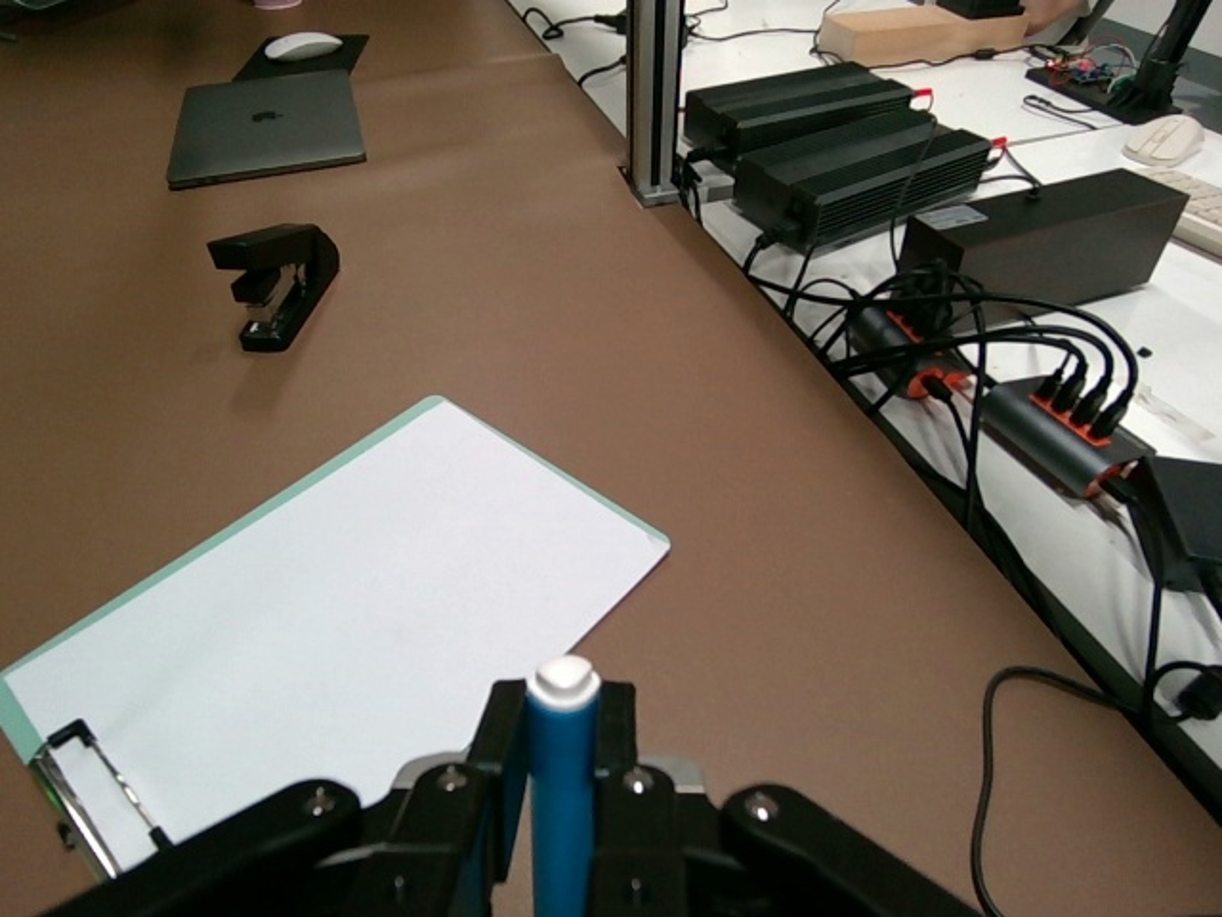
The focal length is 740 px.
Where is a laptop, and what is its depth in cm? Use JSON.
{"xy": [249, 128], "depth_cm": 88.8}
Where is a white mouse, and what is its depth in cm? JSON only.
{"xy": [1165, 142], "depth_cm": 84.3}
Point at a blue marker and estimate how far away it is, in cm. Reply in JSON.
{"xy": [562, 688], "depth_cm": 14.8}
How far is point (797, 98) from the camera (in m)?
0.833
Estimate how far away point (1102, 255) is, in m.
0.611
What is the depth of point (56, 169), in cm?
83.9
